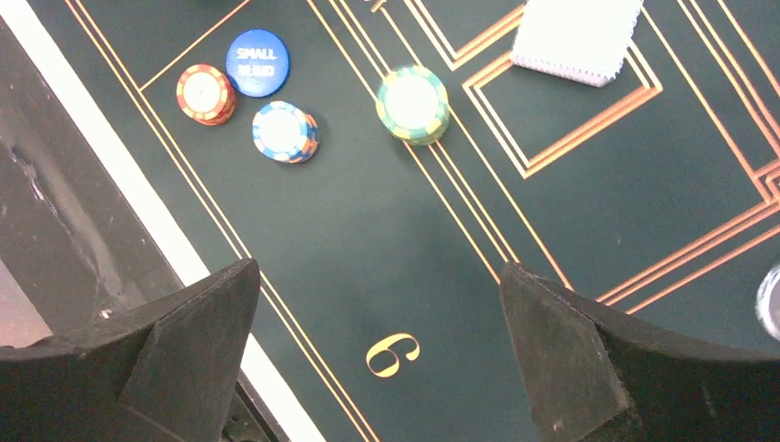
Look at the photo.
- chips (x, y): (413, 104)
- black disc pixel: black disc not found
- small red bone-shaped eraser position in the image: no small red bone-shaped eraser visible
